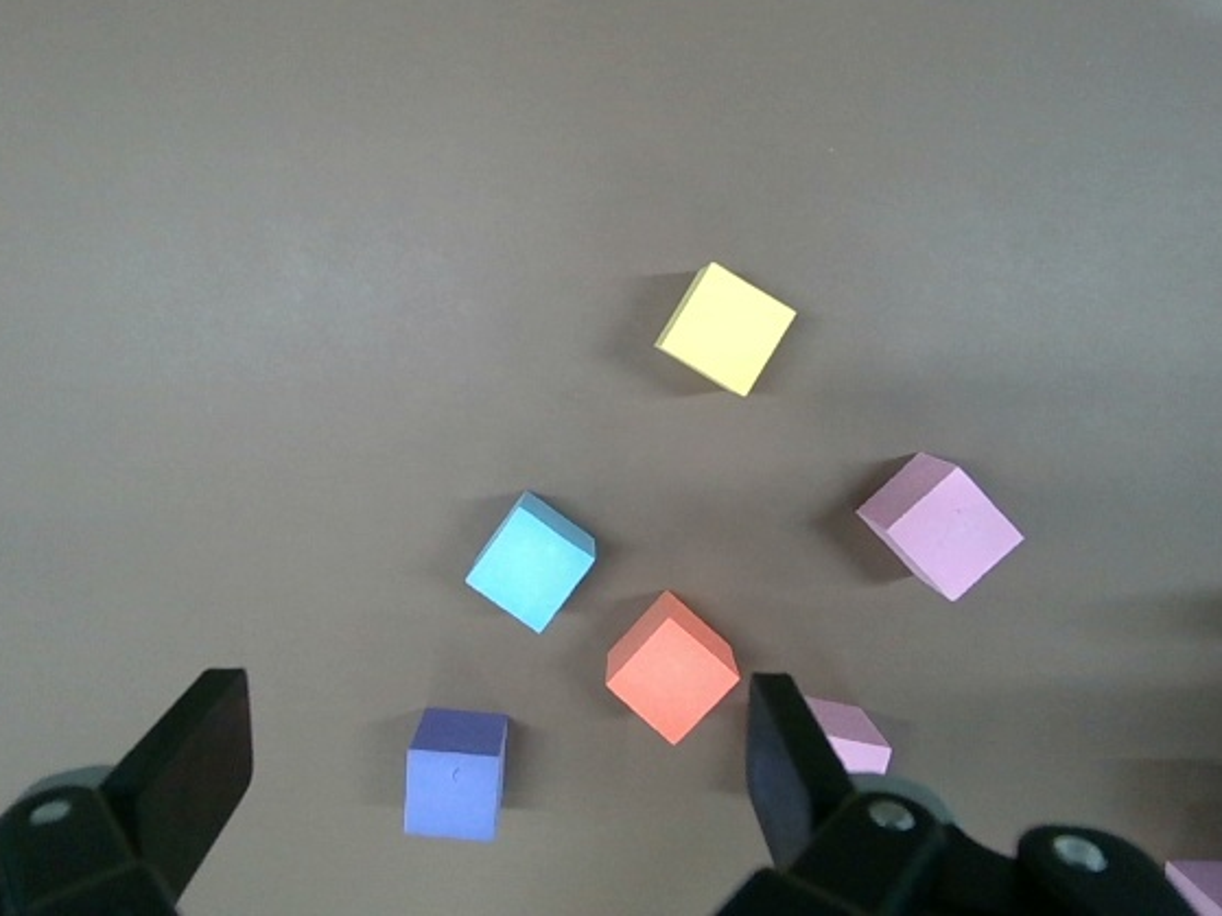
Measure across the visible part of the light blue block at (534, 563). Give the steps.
Actual span: about 6.0 cm
Edge pixels: (495, 535), (572, 590)
Span in pixels = sqrt((572 - 495)^2 + (590 - 535)^2) = 95 px
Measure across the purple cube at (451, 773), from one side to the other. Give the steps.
Actual span: about 6.2 cm
Edge pixels: (408, 770), (502, 778)
Span in pixels = sqrt((502 - 408)^2 + (778 - 770)^2) = 94 px
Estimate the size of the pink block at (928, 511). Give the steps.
Actual span: about 8.1 cm
Edge pixels: (894, 475), (986, 572)
Span in pixels = sqrt((986 - 894)^2 + (572 - 475)^2) = 134 px
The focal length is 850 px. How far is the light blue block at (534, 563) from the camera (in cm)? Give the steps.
Depth = focal length * actual span / span in pixels = 850 * 6.0 / 95 = 53.7 cm
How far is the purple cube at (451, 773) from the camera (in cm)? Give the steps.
Depth = focal length * actual span / span in pixels = 850 * 6.2 / 94 = 56.1 cm
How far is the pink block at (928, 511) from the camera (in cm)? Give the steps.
Depth = focal length * actual span / span in pixels = 850 * 8.1 / 134 = 51.4 cm
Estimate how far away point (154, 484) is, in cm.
60.5
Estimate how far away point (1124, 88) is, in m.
0.55
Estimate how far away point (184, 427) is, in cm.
60.0
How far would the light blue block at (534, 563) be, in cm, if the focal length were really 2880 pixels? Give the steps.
Depth = focal length * actual span / span in pixels = 2880 * 6.0 / 95 = 181.9 cm
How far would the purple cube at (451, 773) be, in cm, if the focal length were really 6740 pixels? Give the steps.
Depth = focal length * actual span / span in pixels = 6740 * 6.2 / 94 = 444.6 cm
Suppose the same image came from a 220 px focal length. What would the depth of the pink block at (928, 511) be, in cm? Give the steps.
Depth = focal length * actual span / span in pixels = 220 * 8.1 / 134 = 13.3 cm
